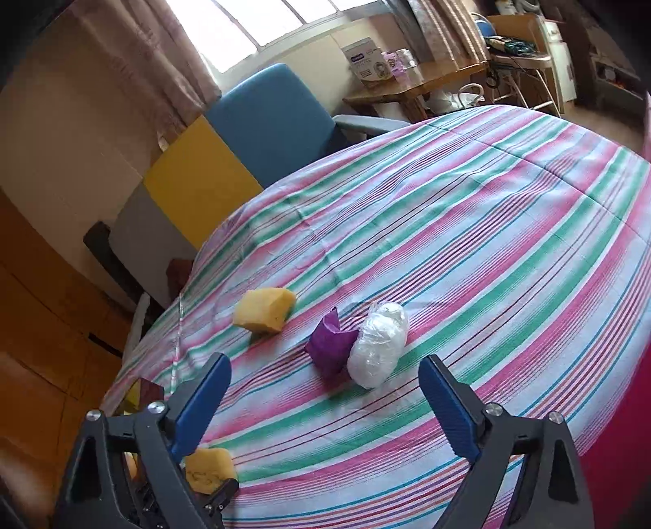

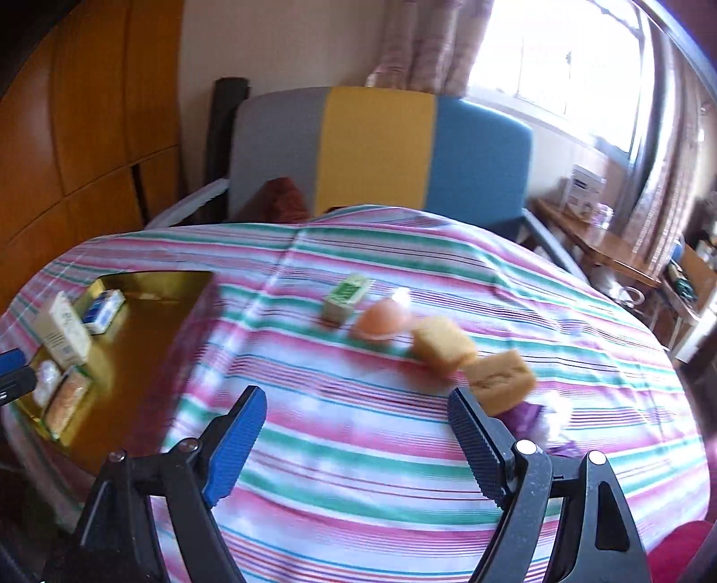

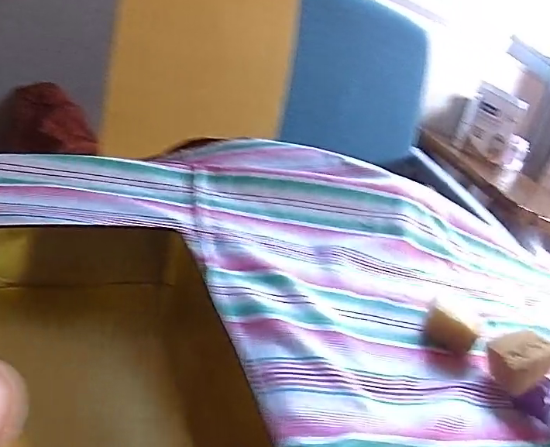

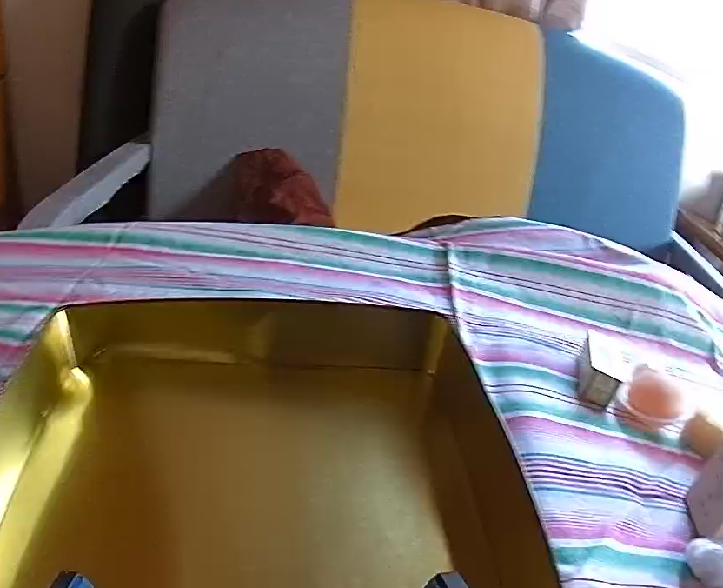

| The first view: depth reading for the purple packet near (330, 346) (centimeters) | 22 |
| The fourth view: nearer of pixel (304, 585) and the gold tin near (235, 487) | pixel (304, 585) |
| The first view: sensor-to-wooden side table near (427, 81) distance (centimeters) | 58 |
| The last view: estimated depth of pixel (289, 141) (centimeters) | 102 |
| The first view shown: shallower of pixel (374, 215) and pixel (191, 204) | pixel (374, 215) |
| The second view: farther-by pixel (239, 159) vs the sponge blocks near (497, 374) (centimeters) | 65 |
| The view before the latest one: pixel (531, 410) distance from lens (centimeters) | 41 |
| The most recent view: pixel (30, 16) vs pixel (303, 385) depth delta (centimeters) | 72 |
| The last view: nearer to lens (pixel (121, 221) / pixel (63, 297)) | pixel (63, 297) |
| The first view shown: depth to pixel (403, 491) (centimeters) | 13 |
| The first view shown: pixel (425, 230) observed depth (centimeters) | 28 |
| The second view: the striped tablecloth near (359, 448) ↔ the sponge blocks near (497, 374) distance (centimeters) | 15 |
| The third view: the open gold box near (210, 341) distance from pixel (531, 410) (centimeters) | 34 |
